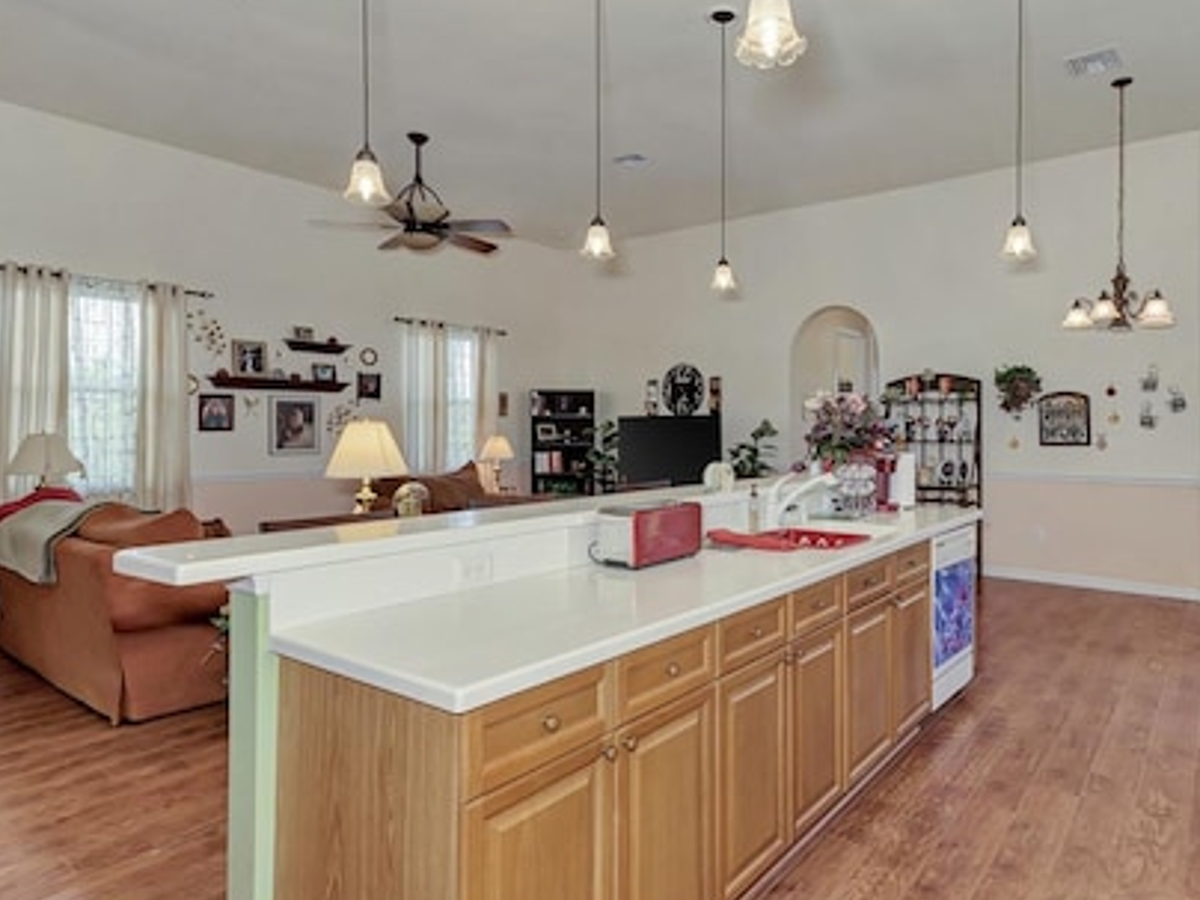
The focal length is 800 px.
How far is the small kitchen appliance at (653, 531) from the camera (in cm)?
250.0
